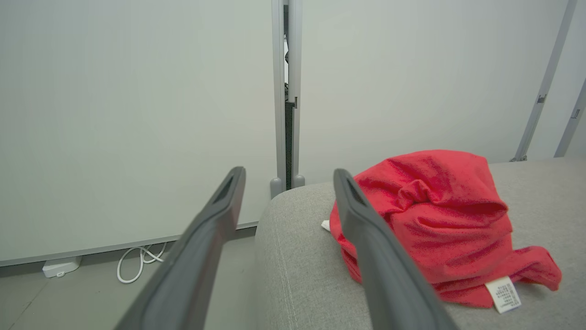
1. Which is closer to the camera if you compare the seat at x=301, y=275 and the spot at pixel x=132, y=168? Format: JSON
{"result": "seat at x=301, y=275"}
2. I want to know how far the clothing at x=435, y=216 is from the seat at x=301, y=275. Give it in mm. Format: JSON
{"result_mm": 171}
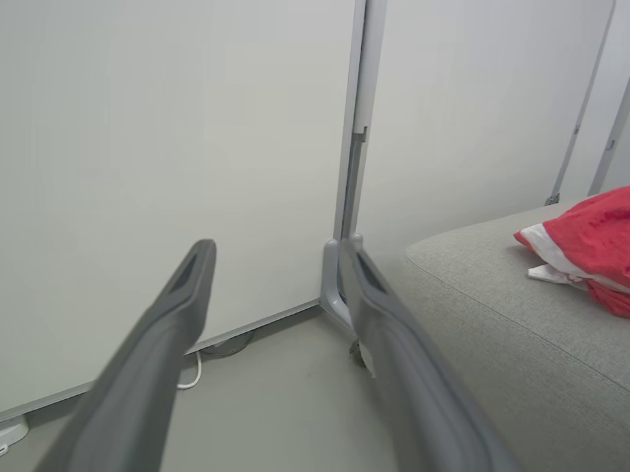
3. Which is closer to the camera if you compare the spot at pixel x=42, y=224 and the spot at pixel x=340, y=154? Format: JSON
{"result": "spot at pixel x=42, y=224"}
4. I want to know how far the spot at pixel x=340, y=154 is from the pale wall panel at x=64, y=165. Give it in mm. Format: JSON
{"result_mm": 504}
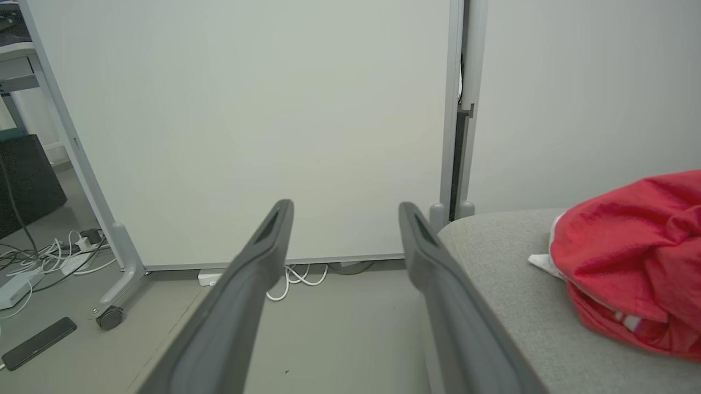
5. Which is closer to the camera if you compare the seat at x=510, y=306 and the spot at pixel x=645, y=93? Format: JSON
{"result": "seat at x=510, y=306"}
6. I want to know how far the spot at pixel x=645, y=93 is from the seat at x=510, y=306. Give it in mm. Format: JSON
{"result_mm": 707}
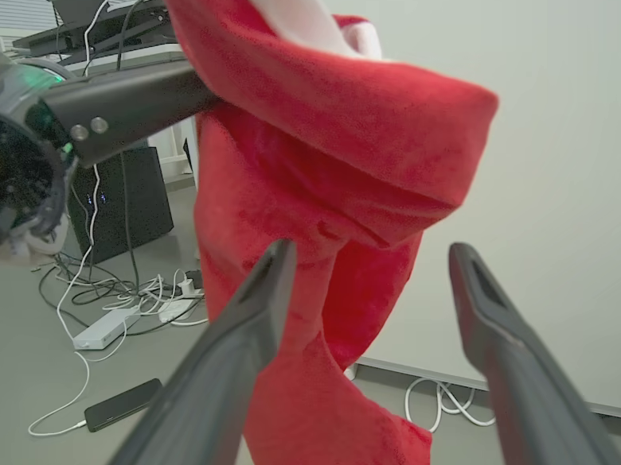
7. Which is closer to the camera if you compare the white power strip at x=103, y=329 and the spot at pixel x=121, y=264? Format: JSON
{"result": "white power strip at x=103, y=329"}
8. I want to know how far the black computer tower at x=148, y=203 is from the white power strip at x=103, y=329. Give it in mm. Format: JSON
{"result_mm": 1091}
